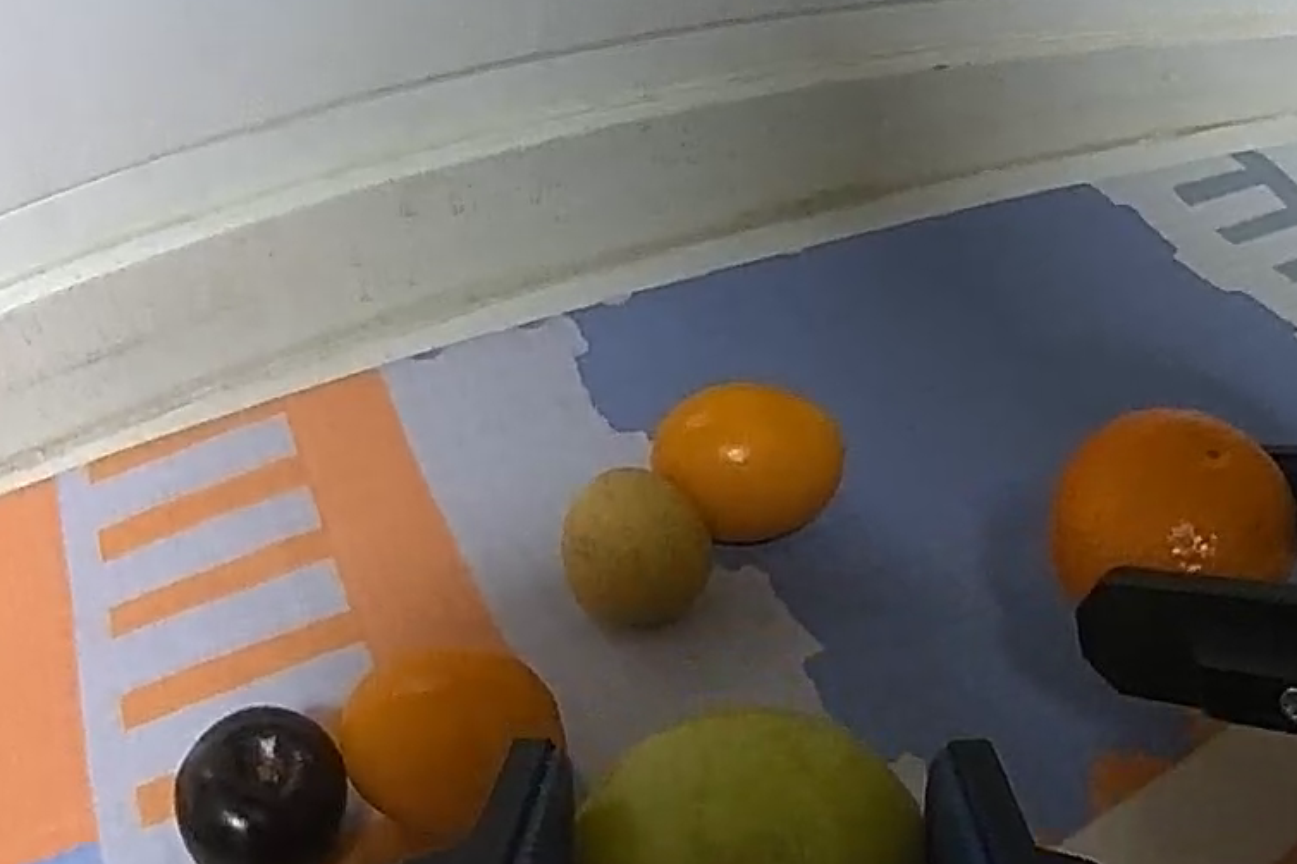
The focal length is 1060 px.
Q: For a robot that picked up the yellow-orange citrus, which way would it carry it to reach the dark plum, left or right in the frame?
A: left
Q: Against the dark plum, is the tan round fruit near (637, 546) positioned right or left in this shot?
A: right
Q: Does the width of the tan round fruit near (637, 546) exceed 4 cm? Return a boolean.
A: false
